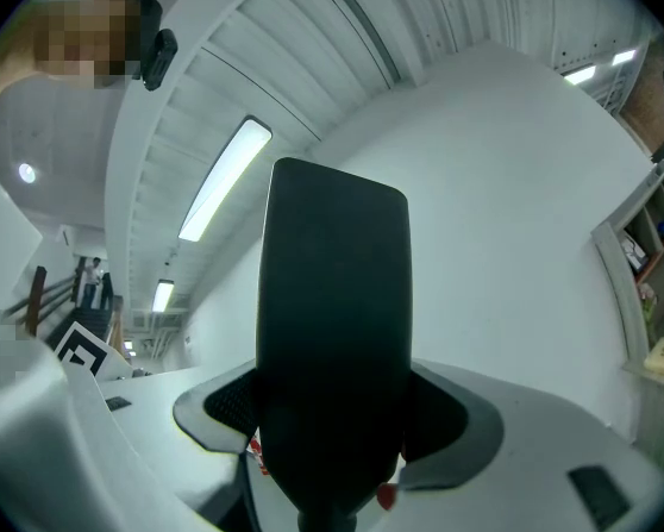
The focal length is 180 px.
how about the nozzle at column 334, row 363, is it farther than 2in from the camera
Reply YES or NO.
YES

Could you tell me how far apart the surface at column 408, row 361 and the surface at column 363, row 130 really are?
59.8in

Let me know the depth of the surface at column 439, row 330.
28.3in

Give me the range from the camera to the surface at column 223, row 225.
71.8in

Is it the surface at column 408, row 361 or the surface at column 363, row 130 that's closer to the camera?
the surface at column 408, row 361

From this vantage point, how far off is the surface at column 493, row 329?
23.1in

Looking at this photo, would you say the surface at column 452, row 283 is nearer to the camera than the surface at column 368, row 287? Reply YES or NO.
NO

